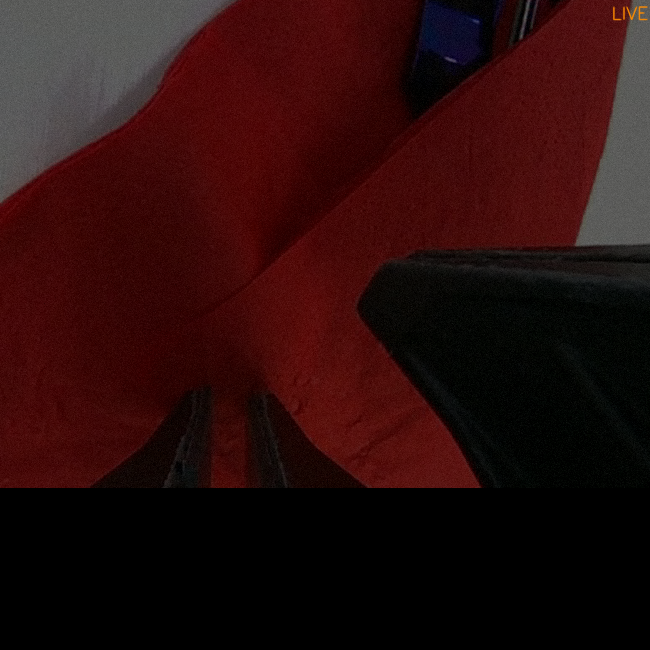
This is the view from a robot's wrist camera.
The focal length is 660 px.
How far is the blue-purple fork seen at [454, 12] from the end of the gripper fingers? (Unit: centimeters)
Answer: 9.9
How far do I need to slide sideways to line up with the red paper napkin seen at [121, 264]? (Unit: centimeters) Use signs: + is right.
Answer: -2.0
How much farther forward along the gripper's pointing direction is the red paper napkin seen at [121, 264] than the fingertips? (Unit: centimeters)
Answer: 1.5
